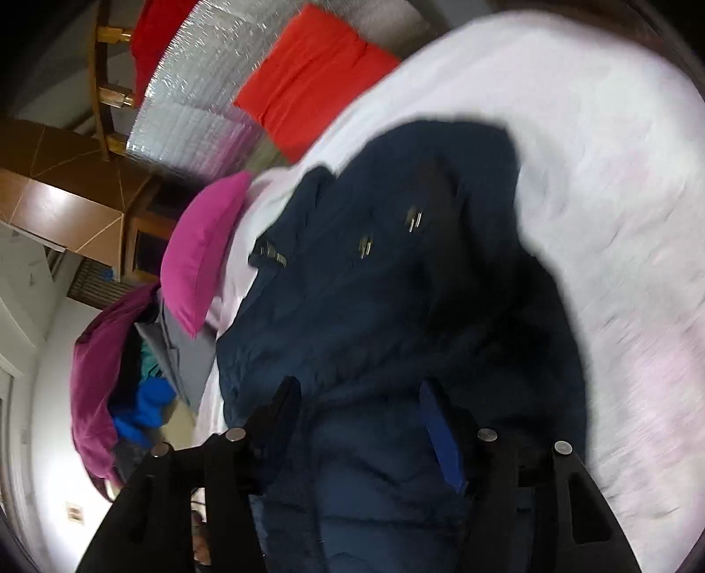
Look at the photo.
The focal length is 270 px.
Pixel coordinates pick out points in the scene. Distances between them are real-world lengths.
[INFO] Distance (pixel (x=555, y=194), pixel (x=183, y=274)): 65.6 centimeters
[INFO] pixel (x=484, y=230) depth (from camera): 13.1 centimeters
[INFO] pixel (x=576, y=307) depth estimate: 11.5 centimeters
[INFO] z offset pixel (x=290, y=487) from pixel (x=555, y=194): 9.3 centimeters
